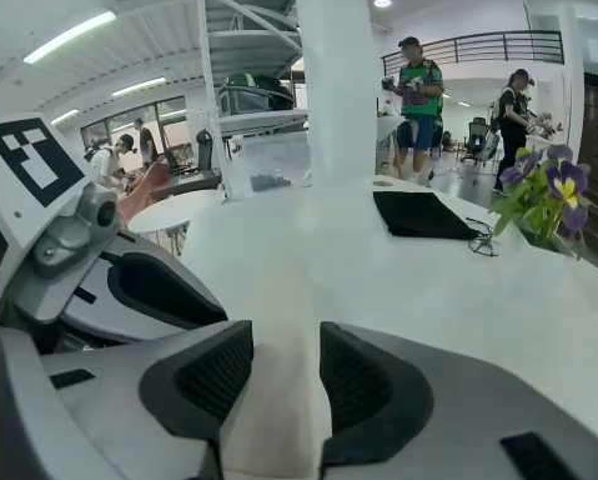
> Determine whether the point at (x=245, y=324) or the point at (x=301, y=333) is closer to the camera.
the point at (x=245, y=324)
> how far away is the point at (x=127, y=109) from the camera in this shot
328.5 centimetres
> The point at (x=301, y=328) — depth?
15.4 centimetres
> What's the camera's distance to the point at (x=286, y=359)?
13.1 centimetres
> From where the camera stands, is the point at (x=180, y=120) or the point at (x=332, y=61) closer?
the point at (x=332, y=61)
